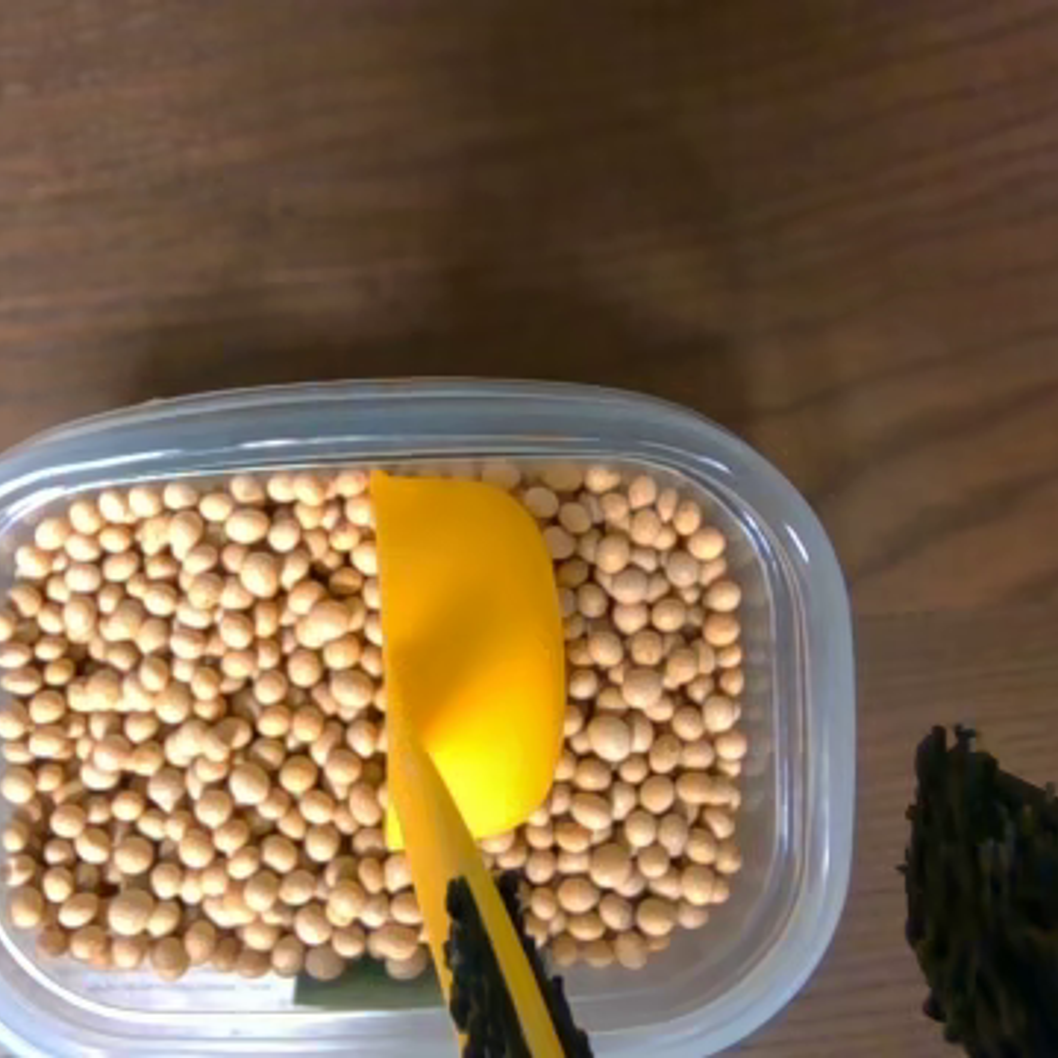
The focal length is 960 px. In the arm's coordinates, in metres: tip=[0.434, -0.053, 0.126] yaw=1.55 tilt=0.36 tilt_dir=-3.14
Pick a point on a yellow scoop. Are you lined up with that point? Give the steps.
Yellow scoop: at (465, 574)
Going straight down, the gripper lands at: (406, 734)
Gap right in the picture ~ 0.010 m
Gap up in the picture ~ 0.023 m
Picture right, in the arm's axes = (cos(yaw), sin(yaw)) = (cos(1.55), sin(1.55)) = (0.021, 1.000)
Picture up, in the arm's axes = (-sin(yaw), cos(yaw)) = (-1.000, 0.021)
Move = gap right * picture right + gap up * picture up = 0.010 * (0.021, 1.000) + 0.023 * (-1.000, 0.021) = (-0.023, 0.010) m
Target = tip + move = (0.434, -0.053) + (-0.023, 0.010) = (0.411, -0.043) m
Length of the move = sqrt((-0.023)**2 + 0.010**2) = 0.025 m
Lined up (within 0.02 m)? 0.025 >= 0.02, so no
